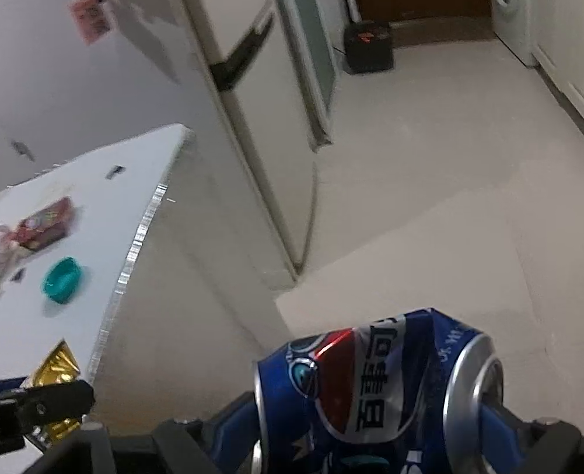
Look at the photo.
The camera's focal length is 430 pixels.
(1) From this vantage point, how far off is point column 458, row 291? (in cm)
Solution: approx. 113.7 centimetres
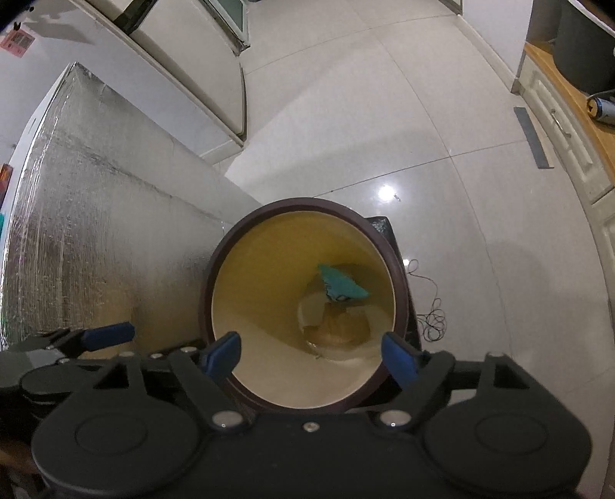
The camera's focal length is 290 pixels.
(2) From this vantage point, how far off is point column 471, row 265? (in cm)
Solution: approx. 70.4 centimetres
